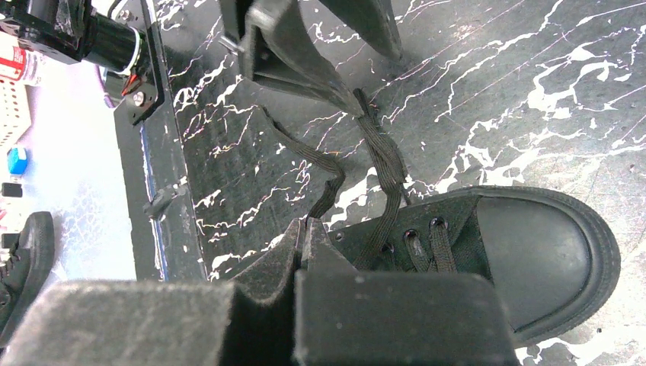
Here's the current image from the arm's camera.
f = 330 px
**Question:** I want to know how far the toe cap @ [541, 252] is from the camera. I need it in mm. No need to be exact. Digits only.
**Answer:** 145

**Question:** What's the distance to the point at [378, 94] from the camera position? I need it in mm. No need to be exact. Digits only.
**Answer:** 250

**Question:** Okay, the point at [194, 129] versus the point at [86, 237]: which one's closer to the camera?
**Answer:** point at [194, 129]

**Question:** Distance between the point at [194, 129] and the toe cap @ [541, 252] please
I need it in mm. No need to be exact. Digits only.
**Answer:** 341

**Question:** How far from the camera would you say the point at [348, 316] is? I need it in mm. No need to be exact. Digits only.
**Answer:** 31

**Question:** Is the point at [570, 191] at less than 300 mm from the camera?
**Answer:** yes

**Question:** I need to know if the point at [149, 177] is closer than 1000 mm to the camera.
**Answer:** yes

